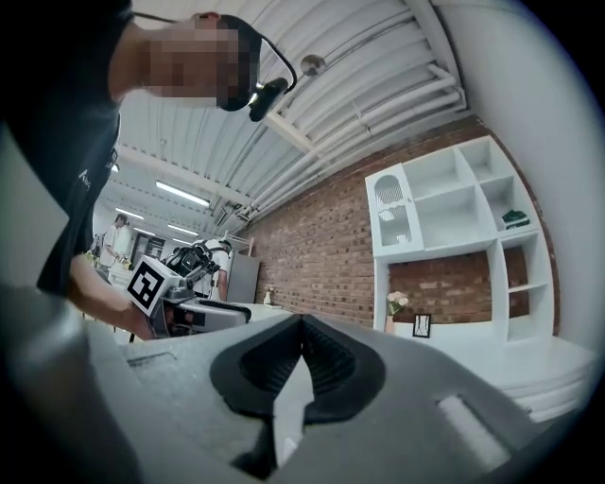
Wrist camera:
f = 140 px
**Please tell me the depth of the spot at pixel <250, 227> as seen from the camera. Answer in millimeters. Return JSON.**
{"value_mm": 3585}

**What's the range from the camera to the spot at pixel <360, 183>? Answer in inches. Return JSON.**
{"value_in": 59.0}

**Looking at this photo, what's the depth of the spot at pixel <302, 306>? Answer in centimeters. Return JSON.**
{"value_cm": 160.8}

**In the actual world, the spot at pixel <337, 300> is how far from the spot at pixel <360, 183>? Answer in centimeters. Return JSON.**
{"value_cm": 127.9}

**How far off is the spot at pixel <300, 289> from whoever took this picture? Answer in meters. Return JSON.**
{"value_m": 1.715}

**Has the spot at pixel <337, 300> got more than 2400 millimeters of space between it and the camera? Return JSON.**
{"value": false}

